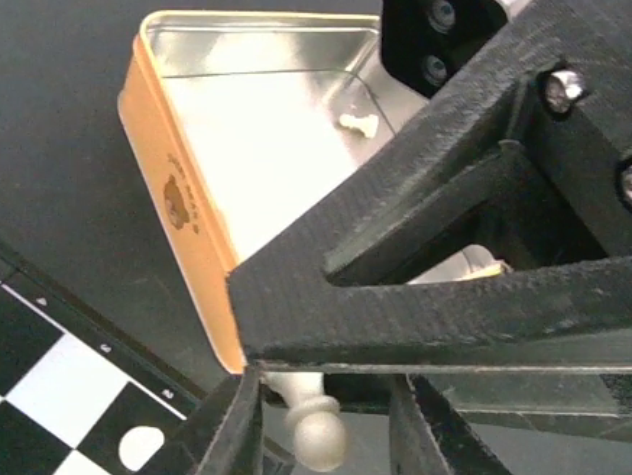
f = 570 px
- Where along the depth axis is the point at <560, 196>, counting from the camera? I need it in m. A rough figure will do.
- 0.11 m
- Let me know the depth of the point at <506, 314>. I need it in m. A rough figure will do.
- 0.08 m
- I want to know how far the point at <123, 110> is from the point at <433, 23>. I need it in m. A rough figure will do.
- 0.20 m
- i need the depth for the point at <433, 23>
I need it in m. A rough figure will do.
- 0.15 m
- How far is the point at <20, 13> from where the picture was taken? I need it in m. A rough figure will do.
- 0.31 m
- What depth does the camera see the point at <123, 110> at? I need it in m. A rough figure will do.
- 0.30 m
- Need the closer of the point at <425, 84> and the point at <477, 86> to the camera.
- the point at <477, 86>
